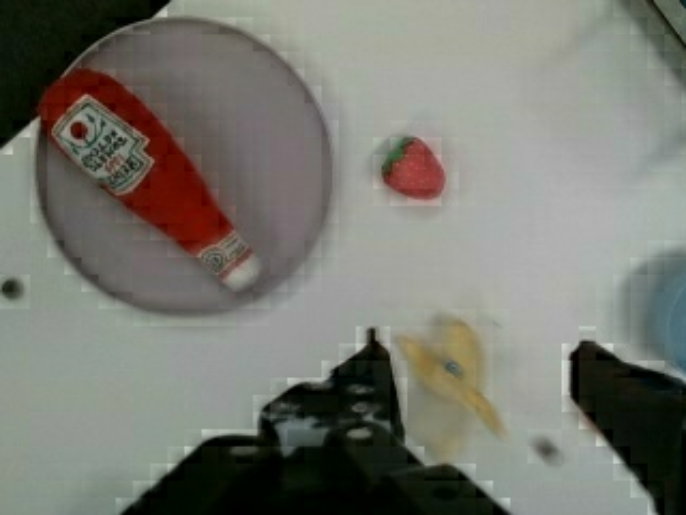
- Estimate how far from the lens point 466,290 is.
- About 590 mm.
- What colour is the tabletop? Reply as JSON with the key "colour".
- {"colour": "white"}
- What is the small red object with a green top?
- It is a strawberry, possibly a toy one.
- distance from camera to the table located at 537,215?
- 591 mm, roughly.
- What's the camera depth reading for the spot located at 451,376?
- Maybe 587 mm.
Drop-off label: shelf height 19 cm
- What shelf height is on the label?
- The label gives a shelf height of 19 cm.
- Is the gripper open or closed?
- It is open.
